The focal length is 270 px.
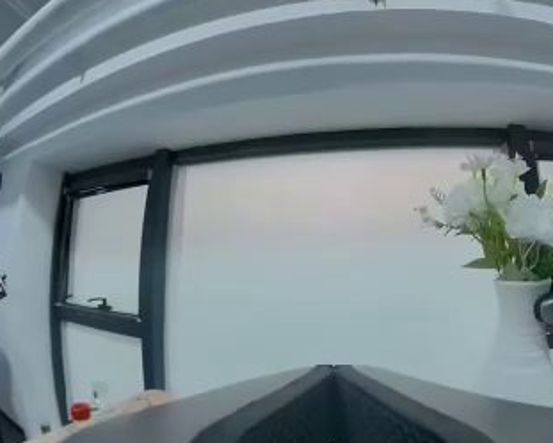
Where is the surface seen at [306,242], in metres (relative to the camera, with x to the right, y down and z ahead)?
(0.122, 0.087, 1.091)

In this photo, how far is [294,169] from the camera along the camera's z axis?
1.174 m

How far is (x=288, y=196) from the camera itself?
115.6cm

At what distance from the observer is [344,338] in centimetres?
96.8

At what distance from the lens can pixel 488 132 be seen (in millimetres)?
895

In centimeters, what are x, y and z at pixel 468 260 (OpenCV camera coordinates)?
(74.3, 15.0, 87.4)

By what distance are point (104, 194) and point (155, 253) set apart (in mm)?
603

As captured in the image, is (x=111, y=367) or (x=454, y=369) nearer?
(x=454, y=369)

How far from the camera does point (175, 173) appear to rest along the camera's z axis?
1.363 m

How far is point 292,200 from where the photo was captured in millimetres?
1148

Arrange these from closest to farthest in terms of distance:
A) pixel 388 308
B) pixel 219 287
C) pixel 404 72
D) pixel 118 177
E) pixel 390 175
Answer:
pixel 404 72 < pixel 388 308 < pixel 390 175 < pixel 219 287 < pixel 118 177

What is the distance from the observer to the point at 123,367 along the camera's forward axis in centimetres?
124.4

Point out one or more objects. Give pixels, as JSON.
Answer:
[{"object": "flowers", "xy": [525, 217]}]

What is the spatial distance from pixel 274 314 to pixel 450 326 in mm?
709

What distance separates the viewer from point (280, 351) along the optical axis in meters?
1.036

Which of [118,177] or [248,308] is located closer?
[248,308]

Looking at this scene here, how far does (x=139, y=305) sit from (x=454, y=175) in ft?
5.014

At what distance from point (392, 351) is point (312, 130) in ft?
3.135
